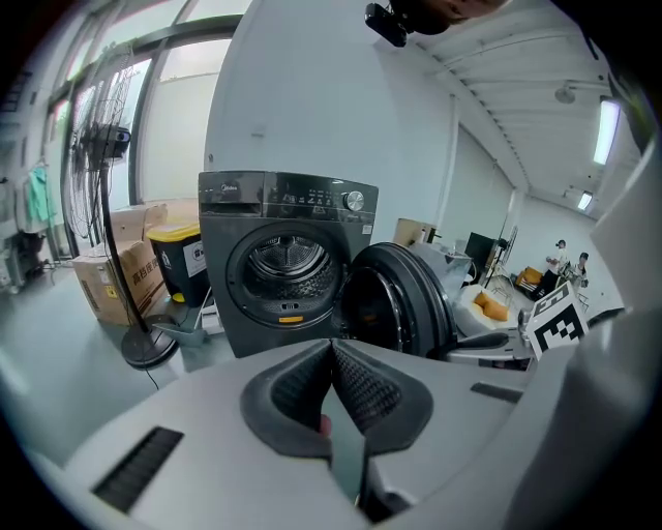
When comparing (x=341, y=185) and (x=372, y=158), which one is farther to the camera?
(x=372, y=158)

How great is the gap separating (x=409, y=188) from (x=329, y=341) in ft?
5.87

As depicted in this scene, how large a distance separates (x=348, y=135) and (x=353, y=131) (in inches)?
2.29

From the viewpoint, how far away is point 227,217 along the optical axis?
42.1cm

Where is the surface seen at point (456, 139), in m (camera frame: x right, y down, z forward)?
(1.589, -1.581, 1.347)

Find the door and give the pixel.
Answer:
[399,305]

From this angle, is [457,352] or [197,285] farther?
[197,285]

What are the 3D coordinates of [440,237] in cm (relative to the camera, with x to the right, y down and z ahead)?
(128.5, -30.7, 162.5)

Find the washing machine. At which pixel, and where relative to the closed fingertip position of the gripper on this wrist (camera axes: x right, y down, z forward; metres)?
[286, 265], offset (-0.189, -0.045, 0.496)

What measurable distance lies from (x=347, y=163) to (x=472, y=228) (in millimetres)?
2818

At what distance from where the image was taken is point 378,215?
1473 millimetres

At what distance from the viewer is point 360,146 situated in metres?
1.14

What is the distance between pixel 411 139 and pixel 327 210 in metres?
1.54

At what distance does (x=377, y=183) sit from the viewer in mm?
1331

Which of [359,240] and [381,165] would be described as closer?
[359,240]

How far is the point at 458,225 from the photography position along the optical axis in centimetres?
216.2

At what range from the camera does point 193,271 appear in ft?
2.91

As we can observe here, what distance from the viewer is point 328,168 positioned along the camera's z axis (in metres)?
1.15

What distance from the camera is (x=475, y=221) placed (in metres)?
2.31
